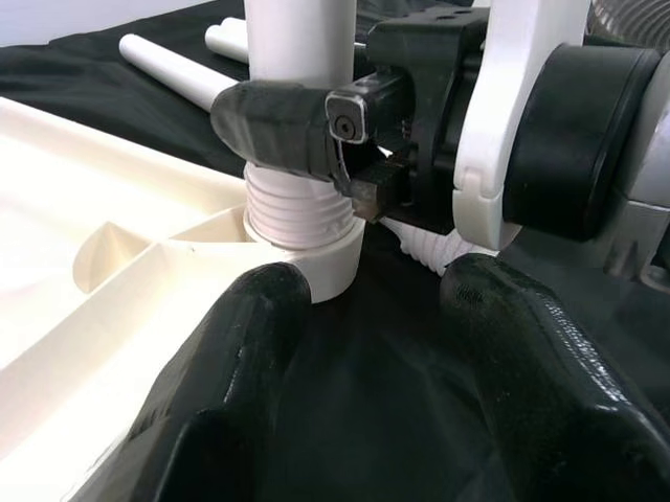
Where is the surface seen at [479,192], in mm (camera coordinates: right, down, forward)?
(30, -12, 91)

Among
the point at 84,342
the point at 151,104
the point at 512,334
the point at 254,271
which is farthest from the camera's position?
the point at 151,104

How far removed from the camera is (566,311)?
0.229ft

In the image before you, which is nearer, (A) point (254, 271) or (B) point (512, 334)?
(B) point (512, 334)

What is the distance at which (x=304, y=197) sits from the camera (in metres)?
0.155

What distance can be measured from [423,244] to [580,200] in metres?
0.109

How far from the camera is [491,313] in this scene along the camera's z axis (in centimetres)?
7.7

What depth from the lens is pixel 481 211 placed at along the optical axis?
0.094m

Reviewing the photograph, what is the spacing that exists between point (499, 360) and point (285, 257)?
0.353 feet

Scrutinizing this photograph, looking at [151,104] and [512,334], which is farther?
[151,104]

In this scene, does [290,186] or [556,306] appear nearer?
[556,306]

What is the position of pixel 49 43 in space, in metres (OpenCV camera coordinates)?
(-0.276, -0.195, 0.396)

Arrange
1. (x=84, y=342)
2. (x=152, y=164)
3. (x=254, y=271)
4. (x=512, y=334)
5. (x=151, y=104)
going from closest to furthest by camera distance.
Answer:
1. (x=512, y=334)
2. (x=254, y=271)
3. (x=84, y=342)
4. (x=152, y=164)
5. (x=151, y=104)

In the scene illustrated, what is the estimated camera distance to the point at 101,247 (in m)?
0.182

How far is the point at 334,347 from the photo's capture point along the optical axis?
17.3 centimetres

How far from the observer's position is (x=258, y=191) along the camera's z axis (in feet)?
0.521

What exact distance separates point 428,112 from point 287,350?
61 millimetres

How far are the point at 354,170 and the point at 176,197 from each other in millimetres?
137

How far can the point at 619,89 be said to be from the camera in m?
0.084

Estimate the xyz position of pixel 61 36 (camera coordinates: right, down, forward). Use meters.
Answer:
(-0.273, -0.208, 0.408)

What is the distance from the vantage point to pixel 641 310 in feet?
0.672

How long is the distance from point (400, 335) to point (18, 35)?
444mm

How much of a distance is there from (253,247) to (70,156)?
0.147 metres
